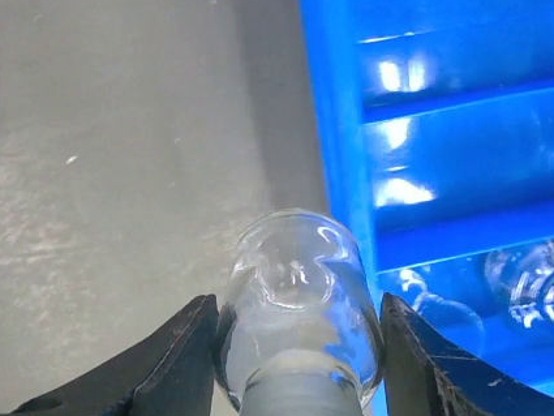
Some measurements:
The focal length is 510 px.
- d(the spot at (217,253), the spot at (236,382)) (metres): 0.215
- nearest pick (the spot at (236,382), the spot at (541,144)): spot at (236,382)
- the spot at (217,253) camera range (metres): 0.333
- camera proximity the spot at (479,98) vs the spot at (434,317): spot at (479,98)
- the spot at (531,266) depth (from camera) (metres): 0.312
